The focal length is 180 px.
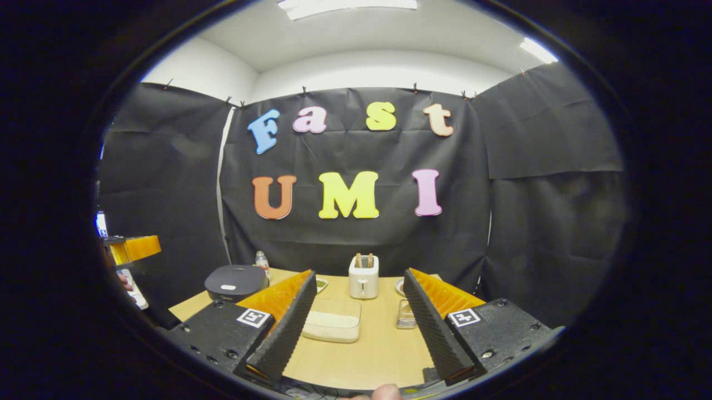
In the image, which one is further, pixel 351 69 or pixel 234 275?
pixel 351 69

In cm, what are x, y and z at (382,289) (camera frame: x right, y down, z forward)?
(12.1, 47.9, 77.8)

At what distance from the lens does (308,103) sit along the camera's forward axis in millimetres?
1074

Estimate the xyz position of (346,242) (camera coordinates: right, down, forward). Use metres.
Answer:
(-0.064, 0.266, 1.050)

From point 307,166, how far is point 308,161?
33mm

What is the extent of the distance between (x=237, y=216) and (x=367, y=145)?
0.98 metres

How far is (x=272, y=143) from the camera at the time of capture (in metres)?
1.04

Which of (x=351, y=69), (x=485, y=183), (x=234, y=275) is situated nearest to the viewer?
(x=234, y=275)

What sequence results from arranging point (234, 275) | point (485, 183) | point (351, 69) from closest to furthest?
point (234, 275) → point (485, 183) → point (351, 69)

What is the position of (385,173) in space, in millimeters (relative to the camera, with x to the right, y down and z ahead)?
(173, -212, 1079)

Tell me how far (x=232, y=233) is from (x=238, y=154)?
1.952 feet

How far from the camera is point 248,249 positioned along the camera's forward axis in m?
1.01

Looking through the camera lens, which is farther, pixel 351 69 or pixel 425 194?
pixel 351 69

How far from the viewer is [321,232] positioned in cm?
105.4

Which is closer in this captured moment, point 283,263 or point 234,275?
point 234,275

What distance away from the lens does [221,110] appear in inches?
33.49

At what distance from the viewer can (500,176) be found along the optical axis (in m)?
0.90

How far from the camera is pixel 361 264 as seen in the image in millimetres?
774

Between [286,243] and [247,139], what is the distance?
84.9cm

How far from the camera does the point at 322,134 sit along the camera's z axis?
107.5 centimetres

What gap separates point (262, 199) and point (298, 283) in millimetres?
1064

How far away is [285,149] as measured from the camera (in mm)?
1061

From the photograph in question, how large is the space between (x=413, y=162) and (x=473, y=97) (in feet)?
3.14
